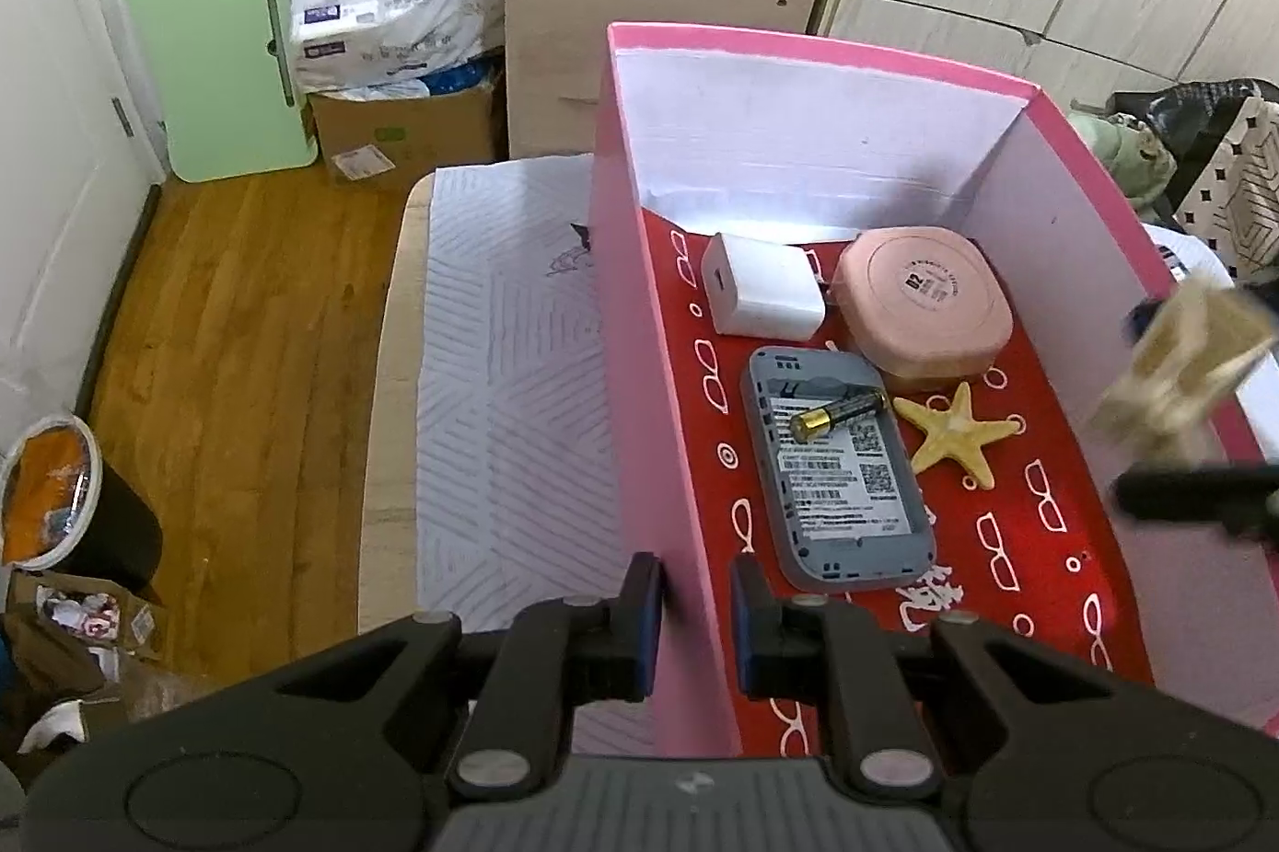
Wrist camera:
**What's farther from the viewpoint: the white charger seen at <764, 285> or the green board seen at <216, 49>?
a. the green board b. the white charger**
a.

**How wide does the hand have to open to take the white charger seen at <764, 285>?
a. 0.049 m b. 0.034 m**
a.

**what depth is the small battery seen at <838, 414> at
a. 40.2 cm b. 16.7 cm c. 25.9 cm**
c.

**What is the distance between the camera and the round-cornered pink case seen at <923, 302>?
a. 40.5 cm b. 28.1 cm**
b.

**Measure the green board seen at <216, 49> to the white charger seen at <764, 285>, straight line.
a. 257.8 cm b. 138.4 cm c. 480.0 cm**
b.

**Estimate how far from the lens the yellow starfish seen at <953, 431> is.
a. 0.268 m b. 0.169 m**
a.

